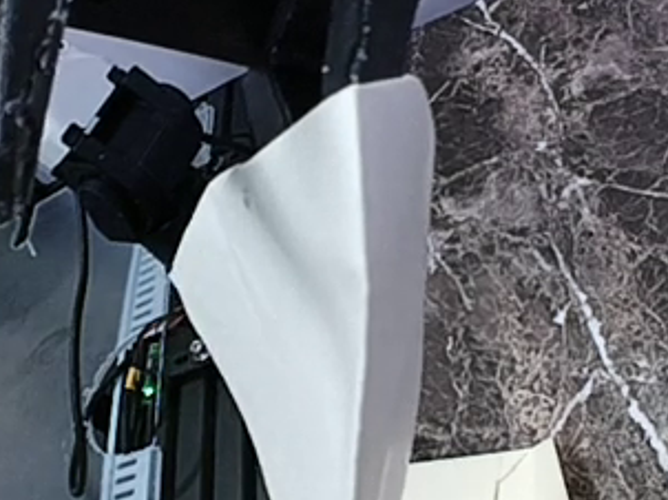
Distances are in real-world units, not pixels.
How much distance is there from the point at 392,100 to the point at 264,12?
65 millimetres

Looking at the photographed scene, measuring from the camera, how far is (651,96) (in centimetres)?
42.9

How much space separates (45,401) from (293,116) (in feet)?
1.606

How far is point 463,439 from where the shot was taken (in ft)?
1.177

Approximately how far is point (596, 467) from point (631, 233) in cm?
13.1

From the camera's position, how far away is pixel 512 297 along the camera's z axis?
0.395m

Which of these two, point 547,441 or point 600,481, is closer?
point 600,481

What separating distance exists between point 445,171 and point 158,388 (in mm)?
233

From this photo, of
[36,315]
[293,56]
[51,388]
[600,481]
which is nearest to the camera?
[293,56]

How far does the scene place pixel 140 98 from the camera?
43.8 cm

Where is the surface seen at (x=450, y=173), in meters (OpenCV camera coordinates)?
(0.073, -0.048, 0.474)

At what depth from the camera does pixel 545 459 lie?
1.064 ft

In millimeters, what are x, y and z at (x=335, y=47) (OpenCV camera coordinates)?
(0, -27, 101)

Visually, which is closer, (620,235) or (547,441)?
(547,441)

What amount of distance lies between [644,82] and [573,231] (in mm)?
118

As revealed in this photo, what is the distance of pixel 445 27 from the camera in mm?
575

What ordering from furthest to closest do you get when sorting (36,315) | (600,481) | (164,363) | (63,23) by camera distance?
1. (36,315)
2. (164,363)
3. (600,481)
4. (63,23)

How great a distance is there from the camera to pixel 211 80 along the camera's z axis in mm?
661

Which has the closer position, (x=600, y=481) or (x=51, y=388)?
(x=600, y=481)

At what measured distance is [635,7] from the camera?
0.483 m

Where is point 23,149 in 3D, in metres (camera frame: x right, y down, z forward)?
(-0.033, -0.011, 0.075)

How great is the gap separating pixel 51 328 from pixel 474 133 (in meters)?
0.370

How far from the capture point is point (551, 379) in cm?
35.5
